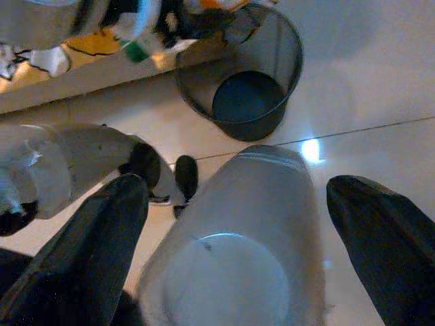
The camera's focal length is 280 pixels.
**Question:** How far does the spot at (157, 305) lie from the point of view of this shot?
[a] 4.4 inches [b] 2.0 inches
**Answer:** [a] 4.4 inches

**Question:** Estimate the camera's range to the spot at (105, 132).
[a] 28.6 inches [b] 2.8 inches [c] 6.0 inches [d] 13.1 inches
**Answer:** [d] 13.1 inches

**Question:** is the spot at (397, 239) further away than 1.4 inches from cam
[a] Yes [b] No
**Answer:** [a] Yes

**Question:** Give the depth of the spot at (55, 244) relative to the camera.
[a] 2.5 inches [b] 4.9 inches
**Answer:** [a] 2.5 inches

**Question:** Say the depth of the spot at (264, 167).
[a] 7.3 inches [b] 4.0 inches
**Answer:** [a] 7.3 inches

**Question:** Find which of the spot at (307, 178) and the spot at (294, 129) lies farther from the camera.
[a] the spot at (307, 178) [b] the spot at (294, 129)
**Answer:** [b] the spot at (294, 129)

